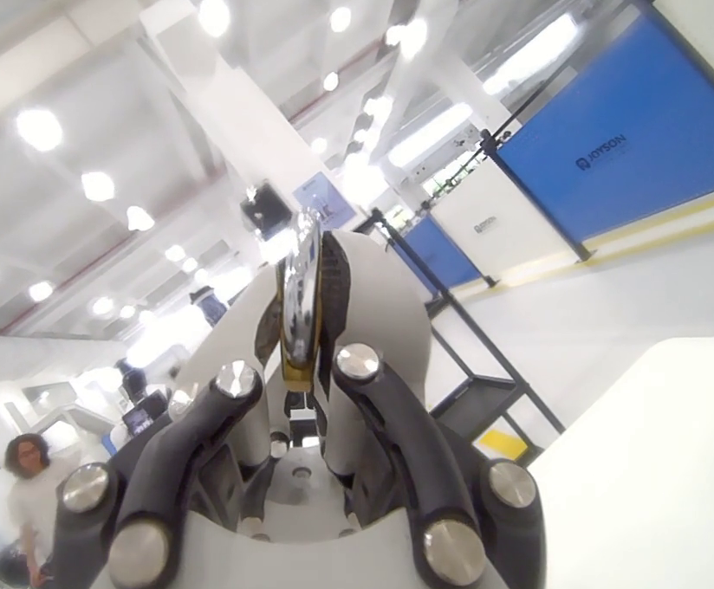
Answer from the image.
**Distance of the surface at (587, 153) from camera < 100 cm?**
no

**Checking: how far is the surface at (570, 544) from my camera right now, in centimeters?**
about 43.8 cm

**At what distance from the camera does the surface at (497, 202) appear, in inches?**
about 140.8 in

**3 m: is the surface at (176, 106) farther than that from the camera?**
yes

